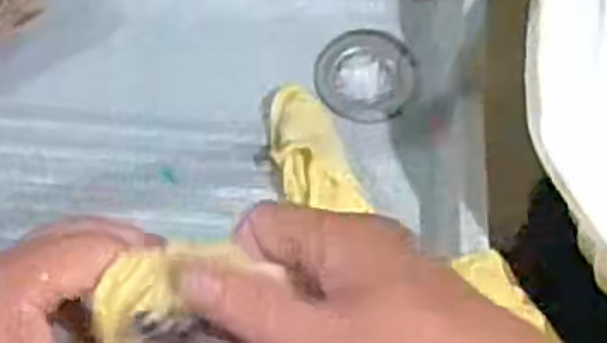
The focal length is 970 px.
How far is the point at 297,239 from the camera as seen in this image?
326mm

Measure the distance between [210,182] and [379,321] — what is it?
11.39 inches

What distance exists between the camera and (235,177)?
0.577 meters

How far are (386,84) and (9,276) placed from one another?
361 mm

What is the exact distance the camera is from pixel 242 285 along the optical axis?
1.001 ft

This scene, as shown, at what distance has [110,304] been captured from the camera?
305 millimetres

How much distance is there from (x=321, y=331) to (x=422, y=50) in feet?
1.155

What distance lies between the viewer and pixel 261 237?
1.100ft

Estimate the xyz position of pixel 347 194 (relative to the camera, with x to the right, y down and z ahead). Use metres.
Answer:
(0.025, 0.013, 0.561)

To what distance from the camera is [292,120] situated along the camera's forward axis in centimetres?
57.9

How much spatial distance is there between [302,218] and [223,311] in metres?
0.046

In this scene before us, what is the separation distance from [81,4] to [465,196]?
0.265m

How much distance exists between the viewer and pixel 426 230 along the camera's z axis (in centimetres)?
56.4

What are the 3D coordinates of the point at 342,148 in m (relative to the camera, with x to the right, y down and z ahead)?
(0.022, -0.014, 0.579)

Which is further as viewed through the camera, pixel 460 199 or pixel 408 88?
pixel 408 88

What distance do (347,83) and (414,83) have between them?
41 millimetres

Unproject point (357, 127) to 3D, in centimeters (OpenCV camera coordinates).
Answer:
(3.3, -2.7, 61.2)

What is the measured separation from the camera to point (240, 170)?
1.914 ft

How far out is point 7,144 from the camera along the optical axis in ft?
1.919

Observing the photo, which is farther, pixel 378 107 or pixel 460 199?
pixel 378 107

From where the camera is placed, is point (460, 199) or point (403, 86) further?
point (403, 86)
